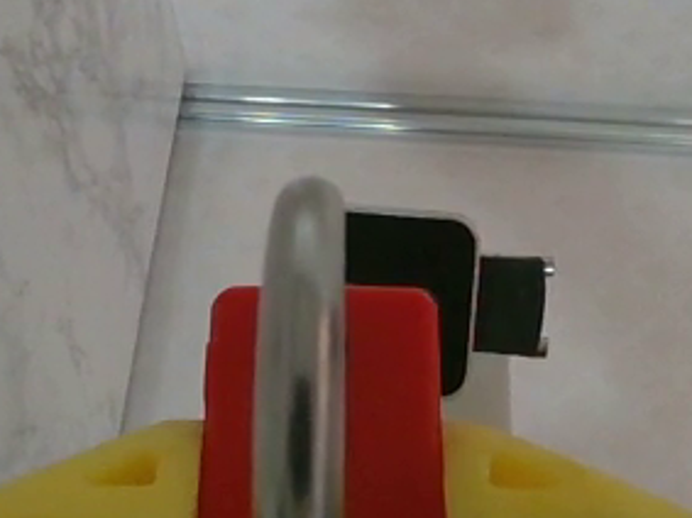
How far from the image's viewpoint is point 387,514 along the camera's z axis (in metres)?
0.078

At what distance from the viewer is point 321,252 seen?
7.1 cm

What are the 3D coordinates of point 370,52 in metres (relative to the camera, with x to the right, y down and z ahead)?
(0.022, -0.192, 0.878)

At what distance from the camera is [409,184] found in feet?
3.037

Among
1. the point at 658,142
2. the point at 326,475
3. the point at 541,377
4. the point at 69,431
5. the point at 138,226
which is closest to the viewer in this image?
the point at 326,475

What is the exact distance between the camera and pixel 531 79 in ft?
2.926

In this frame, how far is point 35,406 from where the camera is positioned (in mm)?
566

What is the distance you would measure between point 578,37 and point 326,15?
0.222 m

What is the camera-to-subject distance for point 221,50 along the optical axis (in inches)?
35.23

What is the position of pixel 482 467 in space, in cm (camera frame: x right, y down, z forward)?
(1.2, 1.8, 8.4)

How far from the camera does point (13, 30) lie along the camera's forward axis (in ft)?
1.573

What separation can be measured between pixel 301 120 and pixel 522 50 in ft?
0.743

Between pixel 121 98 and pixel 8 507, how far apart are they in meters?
0.648

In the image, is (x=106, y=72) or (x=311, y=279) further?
(x=106, y=72)

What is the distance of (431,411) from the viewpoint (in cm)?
8.3

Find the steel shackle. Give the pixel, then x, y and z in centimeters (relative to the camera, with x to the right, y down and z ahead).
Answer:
(309,455), at (-0.2, 1.3, 6.4)

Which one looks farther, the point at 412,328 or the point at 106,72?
the point at 106,72
